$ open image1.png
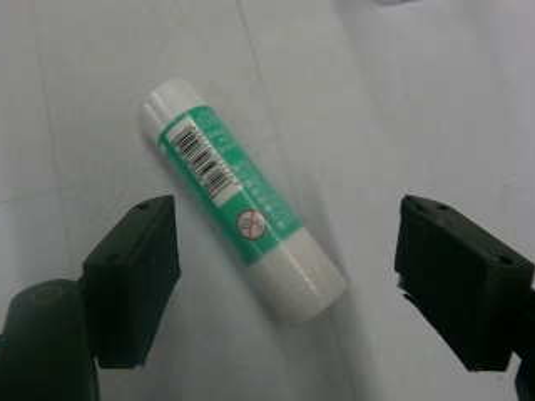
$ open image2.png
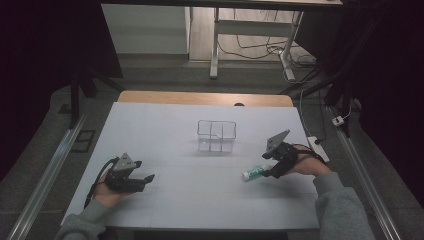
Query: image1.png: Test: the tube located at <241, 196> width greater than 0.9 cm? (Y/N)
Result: Y
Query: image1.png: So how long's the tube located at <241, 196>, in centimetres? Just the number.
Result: 9.6
